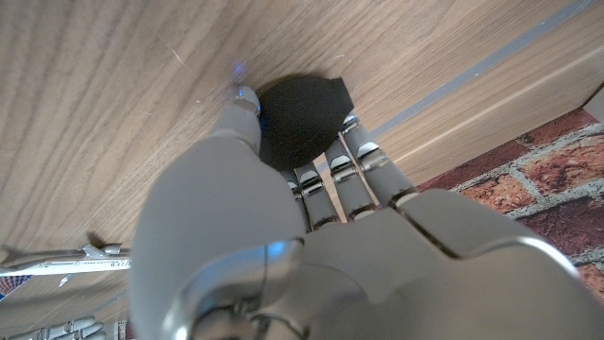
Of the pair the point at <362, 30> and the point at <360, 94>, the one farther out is the point at <360, 94>.
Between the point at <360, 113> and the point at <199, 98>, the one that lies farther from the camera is the point at <360, 113>.
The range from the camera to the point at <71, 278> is 320mm.
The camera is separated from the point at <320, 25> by 126mm.
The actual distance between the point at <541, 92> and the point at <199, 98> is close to 397mm.
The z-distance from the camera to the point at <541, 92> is 266mm.
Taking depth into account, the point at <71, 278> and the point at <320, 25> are 466mm apart.
